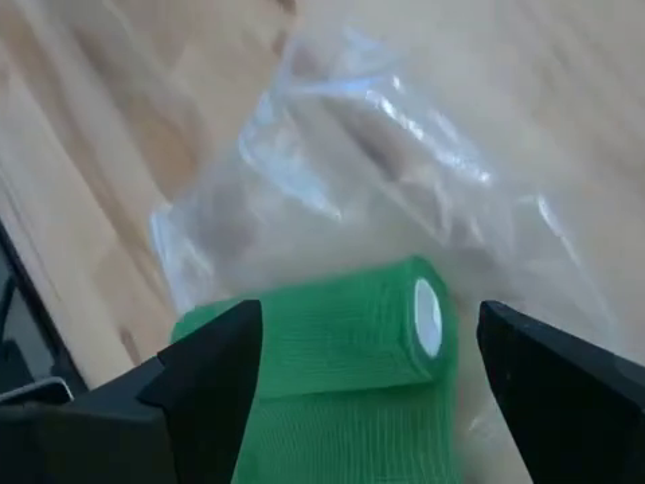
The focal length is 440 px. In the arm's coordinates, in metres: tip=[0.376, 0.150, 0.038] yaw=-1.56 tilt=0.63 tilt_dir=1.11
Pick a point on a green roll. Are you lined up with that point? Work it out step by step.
Green roll: pixel (348, 424)
Spot straight below the gripper: (398, 305)
Gap right in the image ~ -0.015 m
Gap up in the image ~ -0.039 m
Image right, in the arm's axes = (cos(yaw), sin(yaw)) = (cos(-1.56), sin(-1.56)) = (0.011, -1.000)
Image up, in the arm's axes = (-sin(yaw), cos(yaw)) = (1.000, 0.011)
Move = gap right * image right + gap up * image up = -0.015 * (0.011, -1.000) + (-0.039) * (1.000, 0.011) = (-0.039, 0.015) m
New position = tip + move = (0.376, 0.150) + (-0.039, 0.015) = (0.337, 0.165) m
Length of the move = sqrt((-0.039)**2 + 0.015**2) = 0.042 m
Lined up (within 0.02 m)? 0.042 >= 0.02, so no
